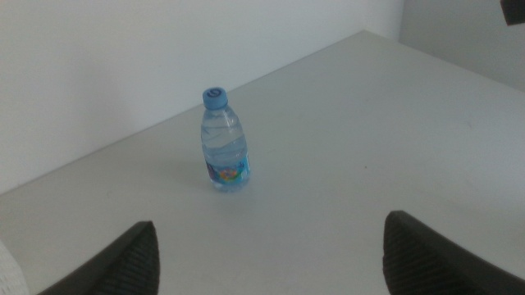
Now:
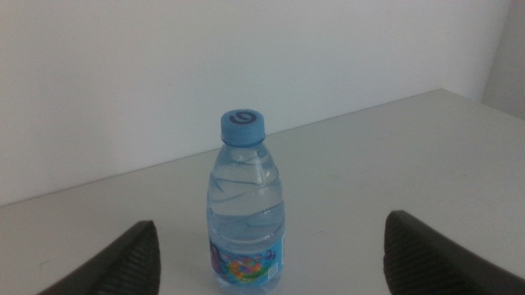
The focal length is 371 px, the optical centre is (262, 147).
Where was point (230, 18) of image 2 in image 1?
[194, 12]
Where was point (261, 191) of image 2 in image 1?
[230, 131]
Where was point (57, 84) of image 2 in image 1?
[87, 79]
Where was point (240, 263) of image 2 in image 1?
[225, 171]
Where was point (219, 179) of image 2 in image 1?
[206, 127]
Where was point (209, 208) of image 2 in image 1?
[203, 144]
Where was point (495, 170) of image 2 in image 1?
[389, 93]
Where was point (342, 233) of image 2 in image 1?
[286, 148]
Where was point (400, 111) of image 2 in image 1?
[332, 54]
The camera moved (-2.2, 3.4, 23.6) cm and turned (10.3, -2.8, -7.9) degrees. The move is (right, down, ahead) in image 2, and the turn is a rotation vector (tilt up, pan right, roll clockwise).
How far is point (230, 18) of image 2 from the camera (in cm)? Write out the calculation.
Same point in image 1: (194, 12)
Lens distortion: small
Without the rotation = (194, 12) rotated by (-10.3, 2.8, 7.9) degrees = (229, 78)
Disparity in y = 78 - 18 = 60 px
Pixels from centre = 78 - 147 = -69 px
Depth = (focal length × move down - pixels from centre × move ahead) / disparity = (371 × 3.4 - (-69) × 23.6) / 60 = (1261.4 - (-1628.4)) / 60 = 2889.8 / 60 = 48.2 cm
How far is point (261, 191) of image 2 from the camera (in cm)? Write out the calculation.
Same point in image 1: (230, 131)
Lens distortion: small
Without the rotation = (230, 131) rotated by (-10.3, 2.8, 7.9) degrees = (246, 195)
Disparity in x = 246 - 261 = -15 px
Pixels from centre = 246 - 262 = -16 px
Depth = (focal length × move right - pixels from centre × move ahead) / disparity = (371 × (-2.2) - (-16) × 23.6) / (-15) = (-816.2 - (-377.6)) / (-15) = -438.6 / (-15) = 29.2 cm
